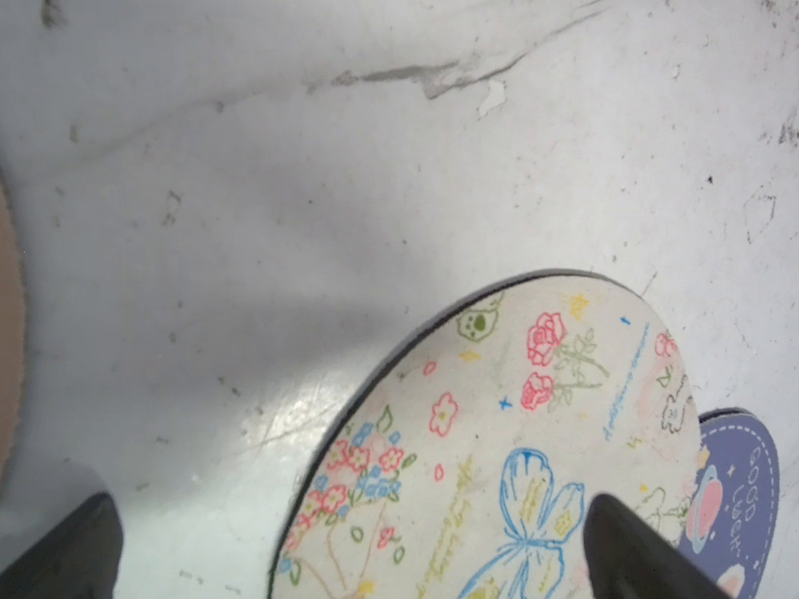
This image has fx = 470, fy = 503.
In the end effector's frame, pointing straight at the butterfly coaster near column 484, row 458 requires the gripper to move down.
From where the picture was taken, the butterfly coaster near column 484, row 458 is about 14.2 centimeters away.
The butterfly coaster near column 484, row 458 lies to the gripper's right.
